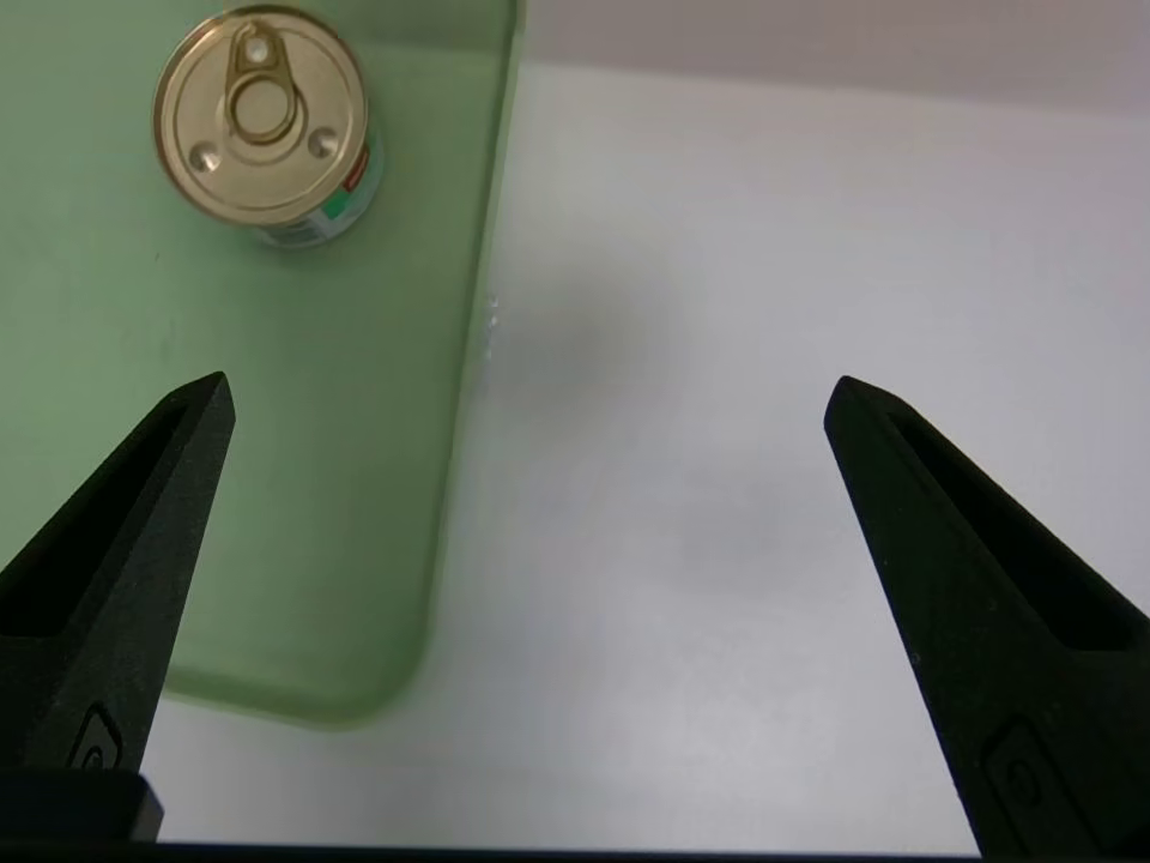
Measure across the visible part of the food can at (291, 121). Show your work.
True span ~ 6.5 cm
Endpoints: (161, 157), (366, 102)
Span in pixels = sqrt((366 - 161)**2 + (157 - 102)**2) = 212 px
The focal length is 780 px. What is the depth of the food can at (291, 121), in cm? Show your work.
Depth = focal length * true span / span in pixels = 780 * 6.5 / 212 = 23.9 cm
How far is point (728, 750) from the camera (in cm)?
24.6
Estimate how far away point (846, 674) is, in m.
0.24
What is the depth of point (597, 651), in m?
0.25
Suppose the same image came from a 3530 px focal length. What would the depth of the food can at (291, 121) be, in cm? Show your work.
Depth = focal length * true span / span in pixels = 3530 * 6.5 / 212 = 108.2 cm
